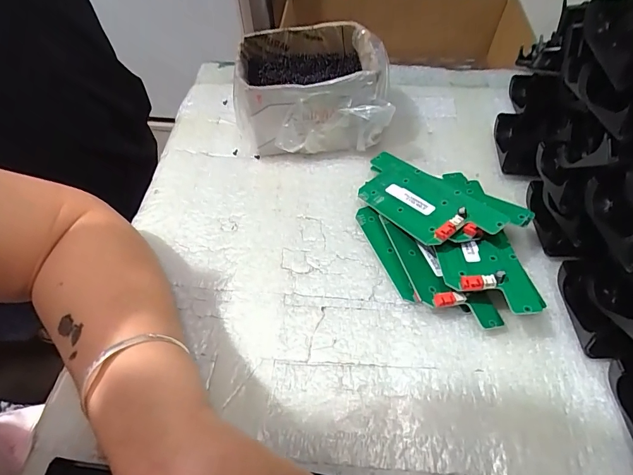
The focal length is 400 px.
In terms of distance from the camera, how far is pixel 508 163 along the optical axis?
39.6 centimetres

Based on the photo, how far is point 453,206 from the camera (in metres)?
0.301

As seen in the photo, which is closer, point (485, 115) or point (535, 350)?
point (535, 350)

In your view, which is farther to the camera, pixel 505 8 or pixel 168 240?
pixel 505 8

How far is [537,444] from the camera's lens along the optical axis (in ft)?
0.803

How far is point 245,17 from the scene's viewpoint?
44.43 inches

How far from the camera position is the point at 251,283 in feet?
1.028

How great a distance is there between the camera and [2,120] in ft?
1.628

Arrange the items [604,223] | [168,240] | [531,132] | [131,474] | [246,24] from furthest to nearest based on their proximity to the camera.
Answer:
[246,24]
[531,132]
[168,240]
[604,223]
[131,474]

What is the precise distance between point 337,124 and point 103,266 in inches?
9.00

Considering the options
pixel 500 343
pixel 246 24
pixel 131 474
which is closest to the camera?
pixel 131 474

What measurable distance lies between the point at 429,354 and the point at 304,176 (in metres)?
0.194

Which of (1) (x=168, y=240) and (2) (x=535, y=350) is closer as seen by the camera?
(2) (x=535, y=350)

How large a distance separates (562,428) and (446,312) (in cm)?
9.7

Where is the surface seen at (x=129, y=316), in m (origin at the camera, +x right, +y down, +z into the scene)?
(-0.103, 0.043, 0.223)

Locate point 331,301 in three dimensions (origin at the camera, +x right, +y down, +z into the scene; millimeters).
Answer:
(11, 48, 303)

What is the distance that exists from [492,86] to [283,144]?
0.853 ft

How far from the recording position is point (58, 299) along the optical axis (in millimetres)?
246

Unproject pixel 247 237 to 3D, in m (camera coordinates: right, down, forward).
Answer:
(-0.058, 0.000, 0.340)

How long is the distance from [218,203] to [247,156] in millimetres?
64

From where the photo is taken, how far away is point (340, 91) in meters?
0.344

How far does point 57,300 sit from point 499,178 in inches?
14.38

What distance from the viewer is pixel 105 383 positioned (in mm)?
200
